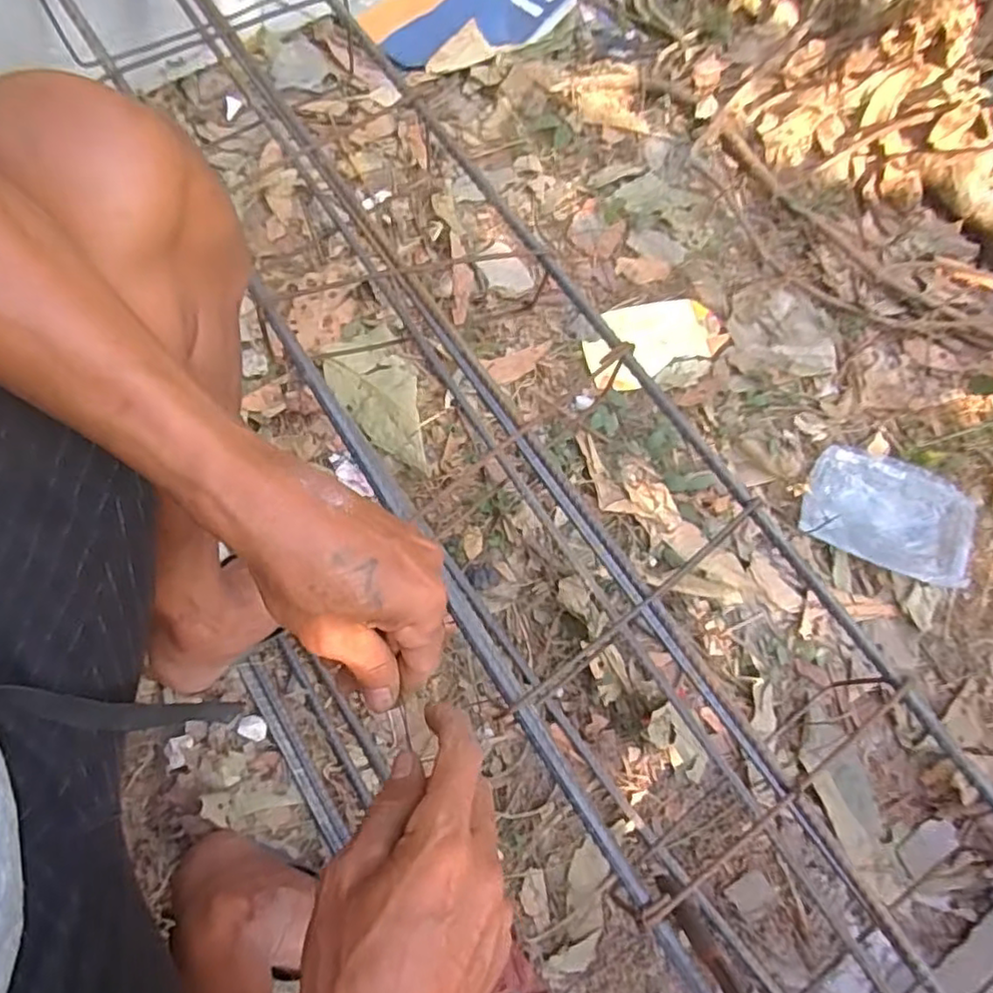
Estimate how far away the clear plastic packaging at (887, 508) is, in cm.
77.8
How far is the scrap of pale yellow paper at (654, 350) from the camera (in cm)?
82.8
